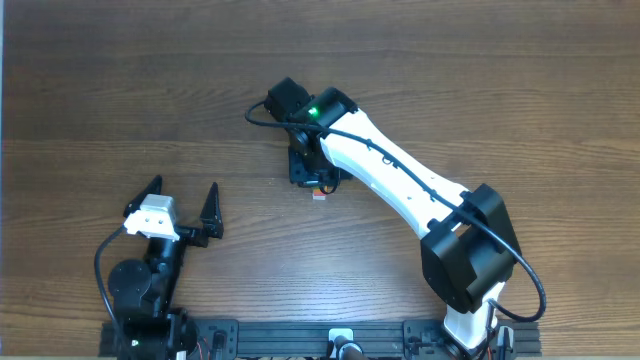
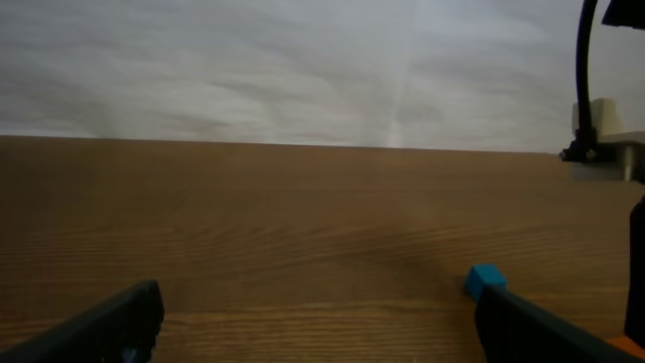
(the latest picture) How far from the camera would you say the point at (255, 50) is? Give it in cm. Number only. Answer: 55.0
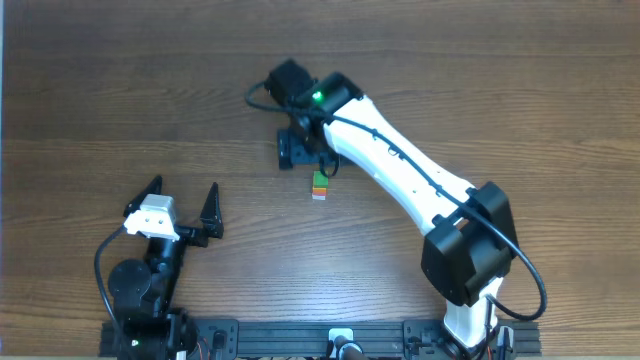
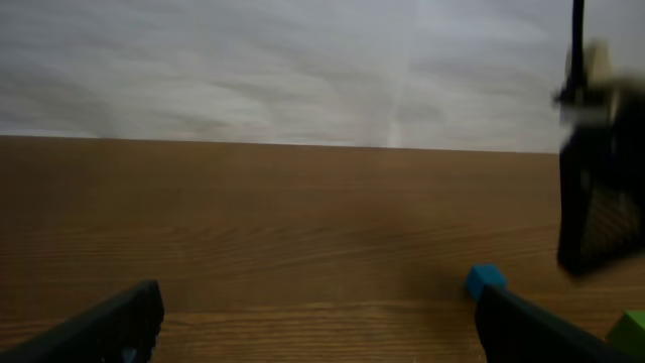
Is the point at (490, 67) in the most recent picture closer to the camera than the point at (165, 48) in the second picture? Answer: no
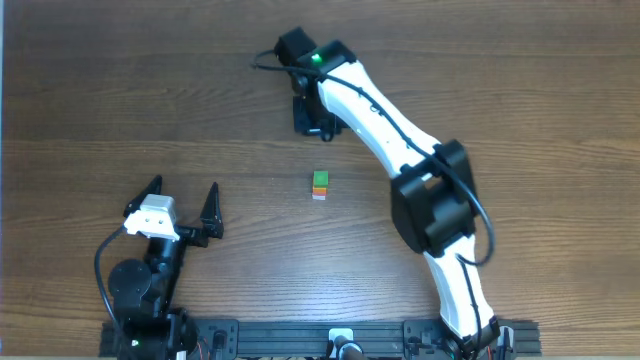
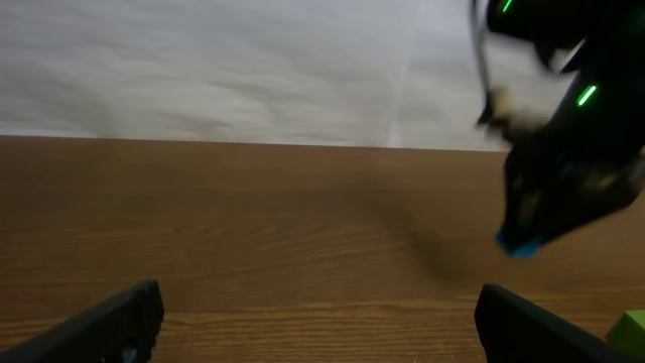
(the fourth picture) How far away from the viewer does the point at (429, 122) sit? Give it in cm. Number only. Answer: 66.3
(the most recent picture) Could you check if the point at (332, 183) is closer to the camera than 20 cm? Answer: no
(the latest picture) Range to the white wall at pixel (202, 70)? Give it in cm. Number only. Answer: 55.2
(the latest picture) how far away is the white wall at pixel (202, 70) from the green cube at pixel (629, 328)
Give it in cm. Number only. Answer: 62.7
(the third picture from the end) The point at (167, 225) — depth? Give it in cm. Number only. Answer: 39.5
